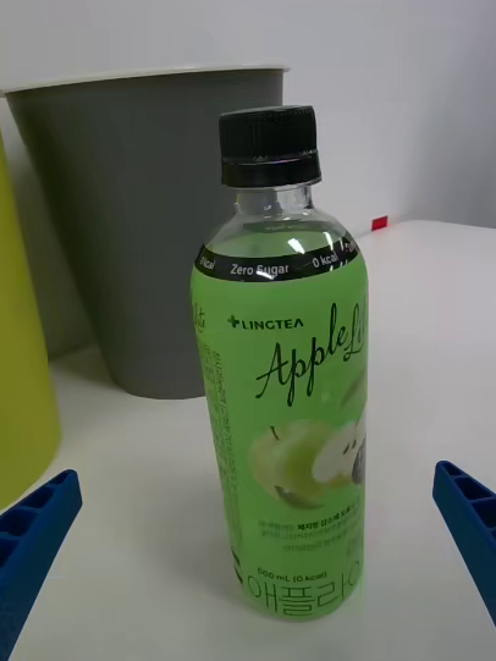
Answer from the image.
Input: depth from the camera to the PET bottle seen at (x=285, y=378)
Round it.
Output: about 0.16 m
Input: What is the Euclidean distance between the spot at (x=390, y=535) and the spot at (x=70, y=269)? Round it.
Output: about 0.30 m
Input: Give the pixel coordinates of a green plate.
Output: green plate not found
